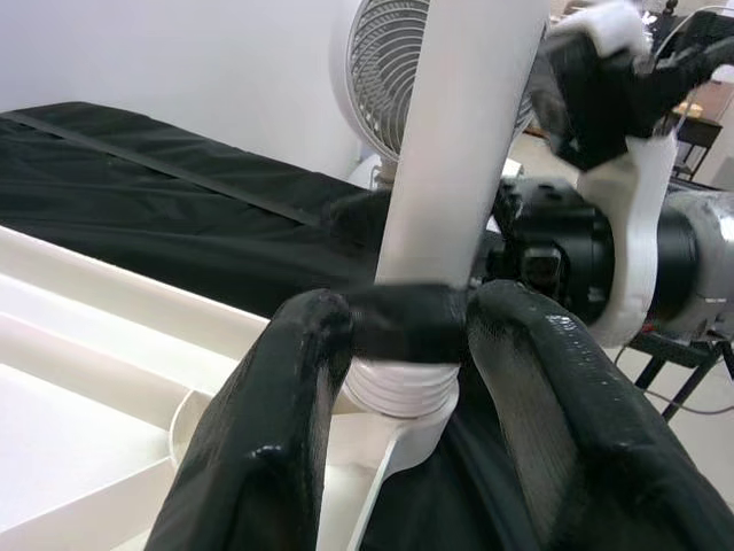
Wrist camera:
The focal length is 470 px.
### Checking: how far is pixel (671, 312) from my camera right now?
Maybe 16.7 cm.

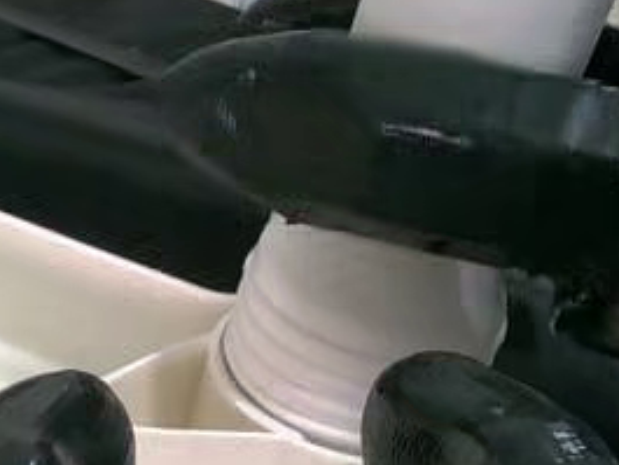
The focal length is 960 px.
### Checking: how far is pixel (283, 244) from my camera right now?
Maybe 17.7 cm.

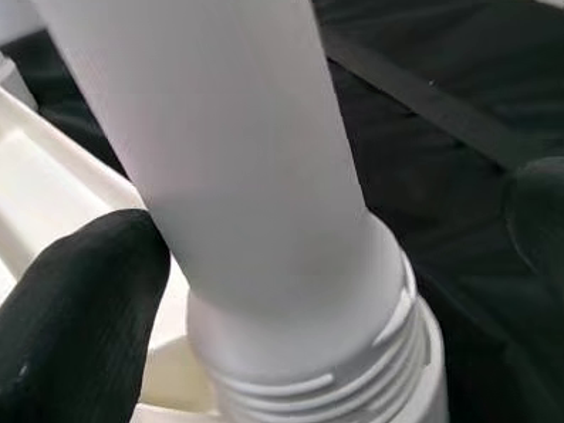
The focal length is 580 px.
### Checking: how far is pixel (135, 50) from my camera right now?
Maybe 6.9 cm.

